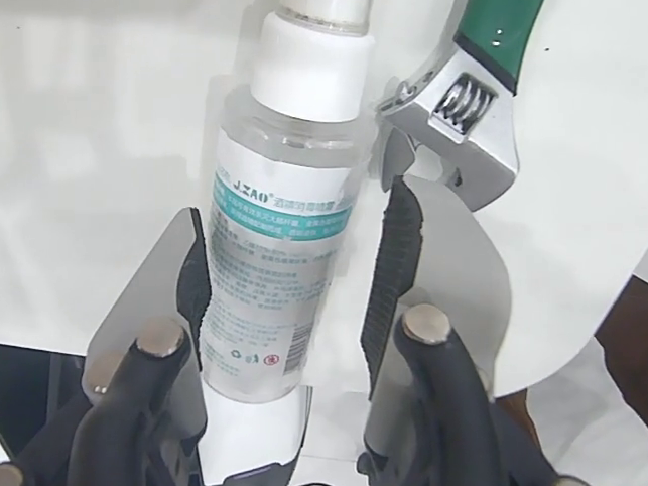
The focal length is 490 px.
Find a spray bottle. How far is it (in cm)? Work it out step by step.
Location: (296, 137)
Opposite edges: (224, 120), (367, 156)
Size in the image = sqrt((367 - 224)^2 + (156 - 120)^2) = 147 px
Actual size ≈ 3.5 cm
Depth = focal length * actual size / size in the image = 490 * 3.5 / 147 = 11.7 cm
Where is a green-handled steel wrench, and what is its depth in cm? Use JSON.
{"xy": [458, 107], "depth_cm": 12.8}
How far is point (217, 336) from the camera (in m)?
0.145
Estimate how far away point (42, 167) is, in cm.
16.0
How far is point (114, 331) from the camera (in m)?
0.092
